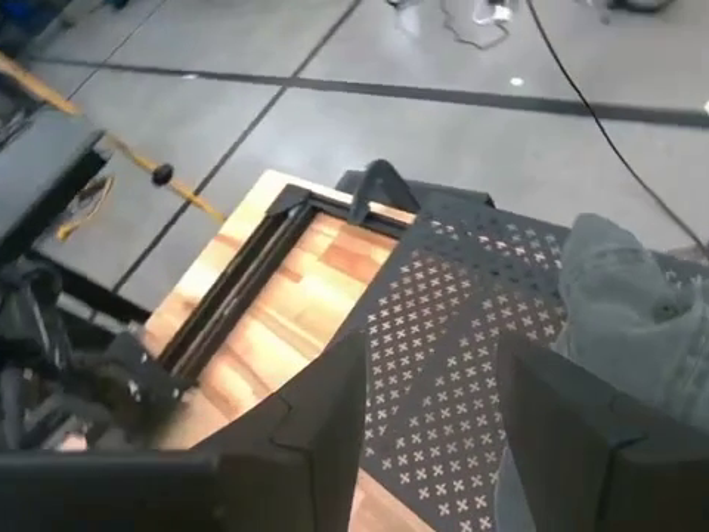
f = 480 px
which one closer to camera, the spot at 610,491 or the spot at 138,113? Answer: the spot at 610,491
which one closer to camera, the spot at 0,436 or the spot at 485,324? Answer: the spot at 485,324
which one closer to camera, the spot at 251,154 or the spot at 120,145? Answer: the spot at 120,145
What distance separates the spot at 90,53 from the camera? Answer: roughly 224.4 inches
How far is it from the spot at 610,491 over to the spot at 90,53? Answer: roughly 270.2 inches
How much is the distance from the spot at 120,145 to the spot at 0,436? Answer: roughly 34.3 inches
